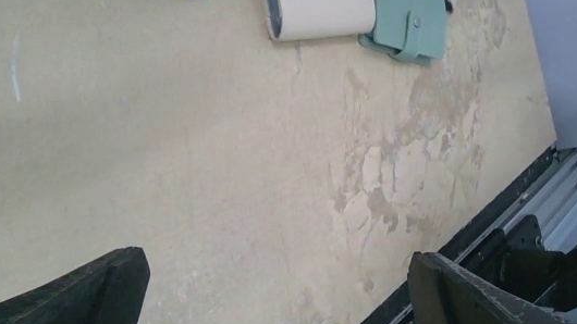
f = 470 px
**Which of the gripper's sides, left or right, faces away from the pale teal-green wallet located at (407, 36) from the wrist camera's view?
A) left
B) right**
A

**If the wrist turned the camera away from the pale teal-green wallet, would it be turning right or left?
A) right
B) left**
B

